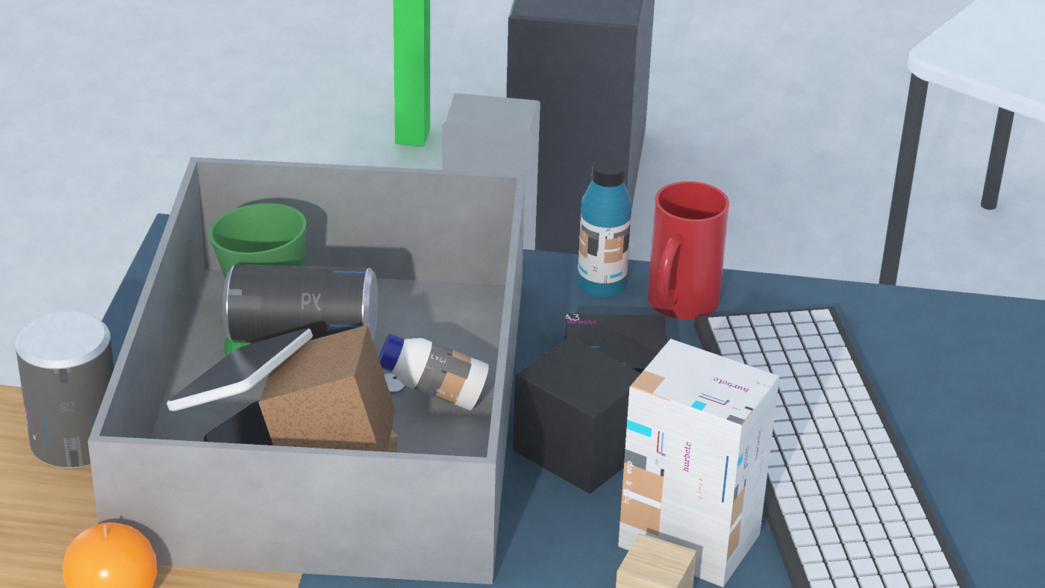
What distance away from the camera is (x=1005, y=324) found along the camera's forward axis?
184.7 cm

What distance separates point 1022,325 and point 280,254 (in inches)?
26.54

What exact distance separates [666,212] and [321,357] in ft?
1.228

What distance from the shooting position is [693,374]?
1.510 meters

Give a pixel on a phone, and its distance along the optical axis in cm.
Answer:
(239, 370), 154.5 cm

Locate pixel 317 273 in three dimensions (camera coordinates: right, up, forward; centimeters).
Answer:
(-17.1, 1.7, 169.0)

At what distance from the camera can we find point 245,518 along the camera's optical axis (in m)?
1.526

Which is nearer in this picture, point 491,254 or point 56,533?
point 56,533

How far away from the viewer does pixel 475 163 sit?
3018 mm

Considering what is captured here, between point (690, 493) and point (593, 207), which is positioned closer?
point (690, 493)

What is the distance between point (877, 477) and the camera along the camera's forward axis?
1.641 meters

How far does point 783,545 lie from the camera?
5.174 ft

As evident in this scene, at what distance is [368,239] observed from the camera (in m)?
1.849

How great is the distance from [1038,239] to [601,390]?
208.6 centimetres

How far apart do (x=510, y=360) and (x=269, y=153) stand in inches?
81.78

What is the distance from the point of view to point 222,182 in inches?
71.73

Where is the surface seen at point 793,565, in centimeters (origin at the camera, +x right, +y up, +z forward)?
(20.8, -20.9, 155.7)

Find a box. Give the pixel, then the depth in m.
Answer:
(698,456), 1.499 m

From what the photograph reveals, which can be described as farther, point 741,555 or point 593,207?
point 593,207
